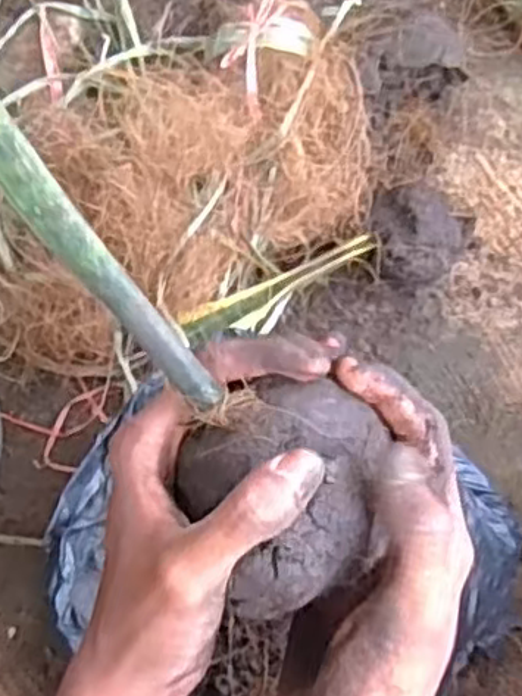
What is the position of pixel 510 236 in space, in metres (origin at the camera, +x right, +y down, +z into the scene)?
(0.197, -0.089, 0.739)

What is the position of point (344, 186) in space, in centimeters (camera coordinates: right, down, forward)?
(5.9, -11.8, 66.1)

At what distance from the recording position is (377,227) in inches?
26.86

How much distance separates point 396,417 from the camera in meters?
0.325

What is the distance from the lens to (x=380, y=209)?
68.6 centimetres

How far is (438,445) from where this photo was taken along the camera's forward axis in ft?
1.067

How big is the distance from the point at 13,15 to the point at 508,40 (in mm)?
425

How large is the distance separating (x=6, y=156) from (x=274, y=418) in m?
0.124

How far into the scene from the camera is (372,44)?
0.705 m

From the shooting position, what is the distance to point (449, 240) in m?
0.686

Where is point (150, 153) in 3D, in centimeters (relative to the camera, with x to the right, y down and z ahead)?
(-7.7, -13.4, 61.0)

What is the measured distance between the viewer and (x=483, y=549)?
0.583m

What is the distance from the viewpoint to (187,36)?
0.777 meters

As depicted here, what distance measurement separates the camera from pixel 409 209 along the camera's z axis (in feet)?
2.214
